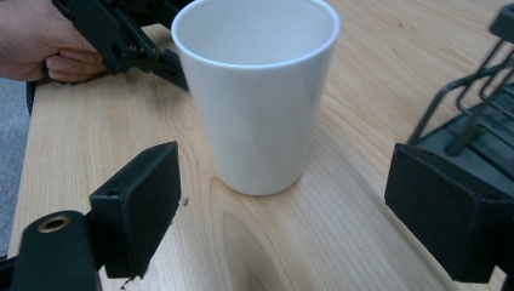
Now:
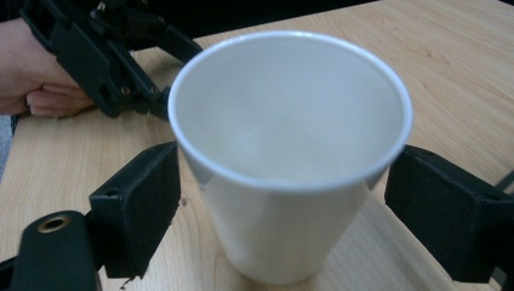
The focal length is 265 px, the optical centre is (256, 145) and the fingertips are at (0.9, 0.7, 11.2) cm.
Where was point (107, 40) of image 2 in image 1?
[114, 8]
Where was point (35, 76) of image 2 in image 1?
[54, 41]
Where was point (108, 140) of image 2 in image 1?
[116, 99]
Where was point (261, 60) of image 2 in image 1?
[240, 9]
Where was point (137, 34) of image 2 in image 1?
[138, 8]
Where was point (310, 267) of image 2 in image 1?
[291, 175]
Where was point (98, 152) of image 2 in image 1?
[109, 109]
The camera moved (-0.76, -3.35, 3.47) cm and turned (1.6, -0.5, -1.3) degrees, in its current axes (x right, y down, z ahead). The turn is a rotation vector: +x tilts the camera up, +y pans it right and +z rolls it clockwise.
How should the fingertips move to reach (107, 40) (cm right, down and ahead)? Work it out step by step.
Match in image 1: (114, 8)
Lens distortion: small
Corrected for the turn = (114, 8) rotated by (-1.6, 0.5, 1.3) degrees = (122, 15)
Shift in y = 15 - 40 = -25 px
Pixels from centre = 15 - 145 = -130 px
Depth = (focal length × move down - pixels from centre × move ahead) / shift = (265 × (-3.35) - (-130) × 3.47) / (-25) = (-887.75 - (-451.1)) / (-25) = -436.65 / (-25) = 17.5 cm
Right of the camera ≈ -10.0 cm
Down from the camera ≈ -7.0 cm
Offset = (right, down, depth) - fingertips = (-10.0, -7.0, 17.5) - (0.9, 0.7, 11.2) = (-10.9, -7.7, 6.3) cm
Between the fingers? no
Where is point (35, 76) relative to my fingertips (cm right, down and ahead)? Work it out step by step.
Match in image 1: (54, 41)
Lens distortion: small
Corrected for the turn = (54, 41) rotated by (-1.6, 0.5, 1.3) degrees = (62, 46)
Shift in y = 46 - 76 = -30 px
Pixels from centre = 46 - 145 = -99 px
Depth = (focal length × move down - pixels from centre × move ahead) / shift = (265 × (-3.35) - (-99) × 3.47) / (-30) = (-887.75 - (-343.53)) / (-30) = -544.22 / (-30) = 18.1 cm
Right of the camera ≈ -15.3 cm
Down from the camera ≈ -4.7 cm
Offset = (right, down, depth) - fingertips = (-15.3, -4.7, 18.1) - (0.9, 0.7, 11.2) = (-16.2, -5.4, 6.9) cm
Between the fingers? no
